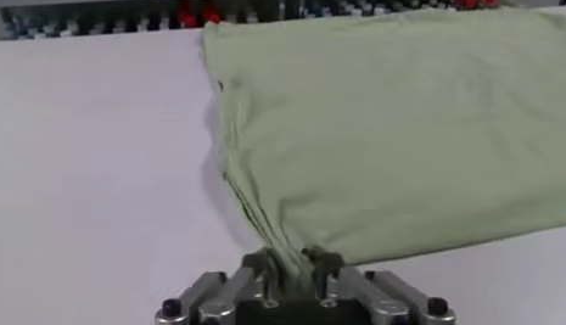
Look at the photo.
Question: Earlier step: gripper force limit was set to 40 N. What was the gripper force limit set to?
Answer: 40 N

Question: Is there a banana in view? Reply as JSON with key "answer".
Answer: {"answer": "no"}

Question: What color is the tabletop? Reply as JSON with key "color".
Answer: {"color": "white"}

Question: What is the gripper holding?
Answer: edge of a green cloth

Question: For this image, determine the depth of pixel (511, 241). [inches]
Answer: 10.2 in

